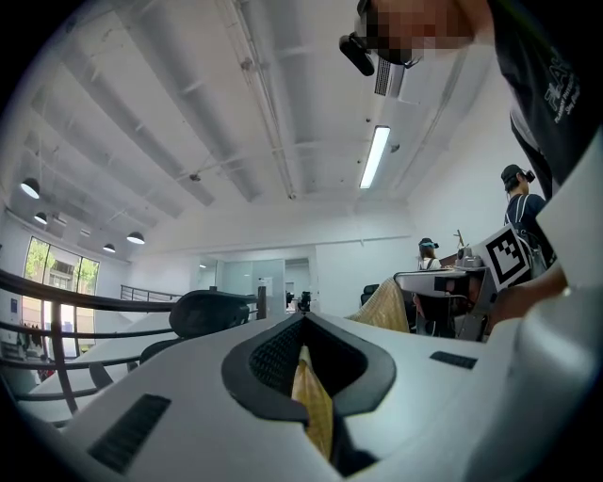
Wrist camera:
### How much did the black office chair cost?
Can't tell from the photo.

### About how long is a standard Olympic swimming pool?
An Olympic swimming pool is 50 metres long.

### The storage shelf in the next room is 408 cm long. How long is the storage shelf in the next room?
The storage shelf is 408 cm long.

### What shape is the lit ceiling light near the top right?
It is a long, thin rectangle.

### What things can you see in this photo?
People wearing headsets, an office chair, yellow cloth, a black-and-white marker, a desk, ceiling lights, windows, a metal rail

### Work out how far the spot seen at (373, 157) is from the camera's viewpoint. Reply in plain English.
Roughly 1.88m from the viewpoint.

